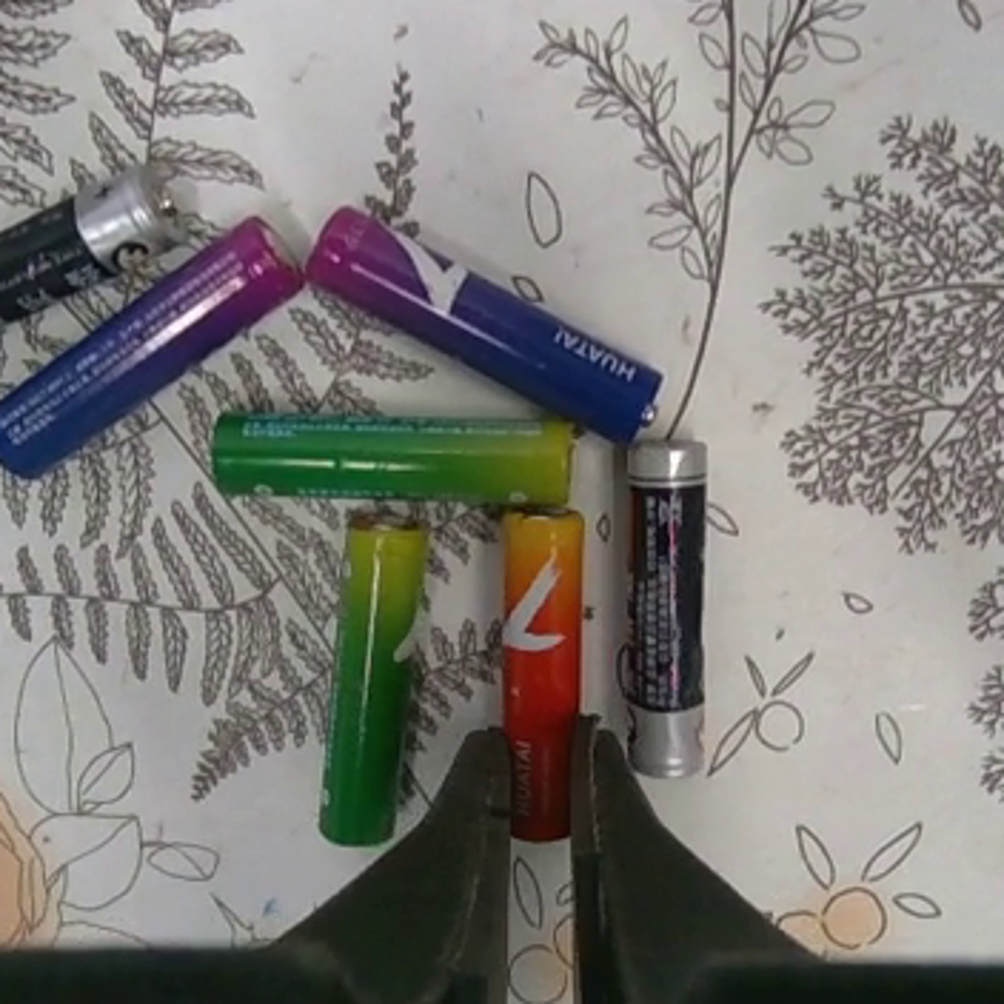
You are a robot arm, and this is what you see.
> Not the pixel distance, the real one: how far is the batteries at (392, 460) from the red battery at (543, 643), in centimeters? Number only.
3
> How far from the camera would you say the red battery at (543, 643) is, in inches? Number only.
5
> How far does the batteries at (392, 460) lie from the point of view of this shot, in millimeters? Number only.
135
